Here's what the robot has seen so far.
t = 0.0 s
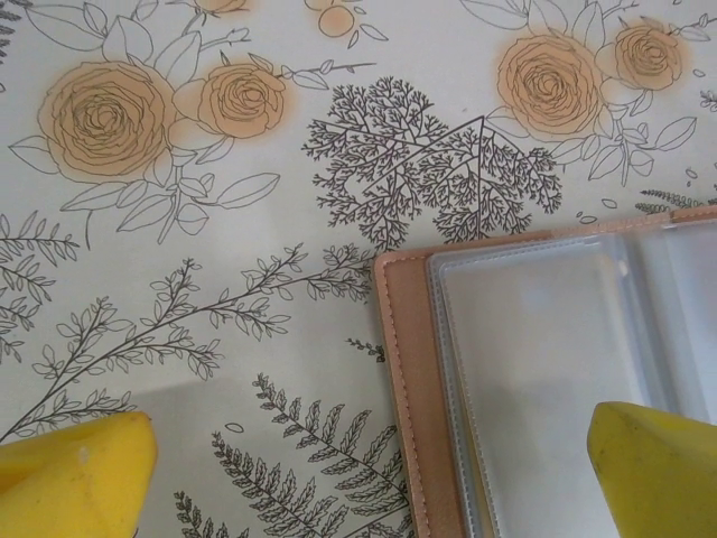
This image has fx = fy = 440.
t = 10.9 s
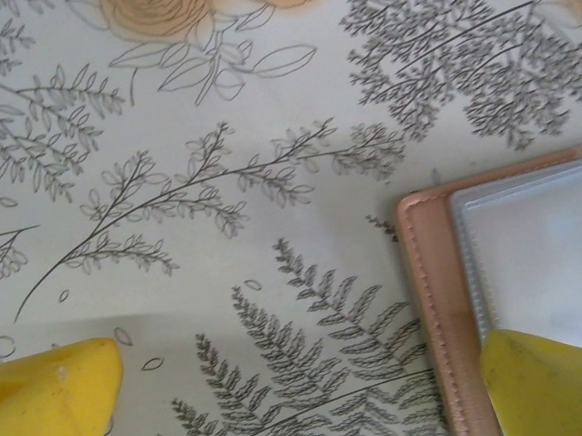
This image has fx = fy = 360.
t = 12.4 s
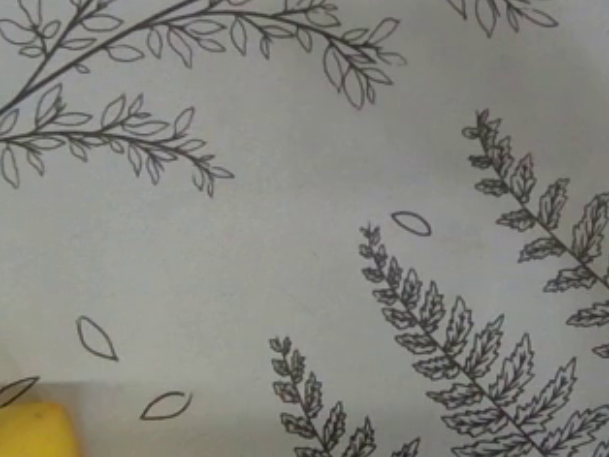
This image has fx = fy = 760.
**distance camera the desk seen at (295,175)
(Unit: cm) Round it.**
About 10 cm from the camera.

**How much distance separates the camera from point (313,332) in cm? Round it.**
10 cm.

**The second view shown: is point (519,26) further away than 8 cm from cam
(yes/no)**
yes

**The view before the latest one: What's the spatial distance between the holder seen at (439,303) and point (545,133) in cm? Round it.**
6 cm or so.

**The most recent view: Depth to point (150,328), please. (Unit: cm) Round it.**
Somewhere near 10 cm.

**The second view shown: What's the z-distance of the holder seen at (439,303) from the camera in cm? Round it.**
I'd estimate 11 cm.

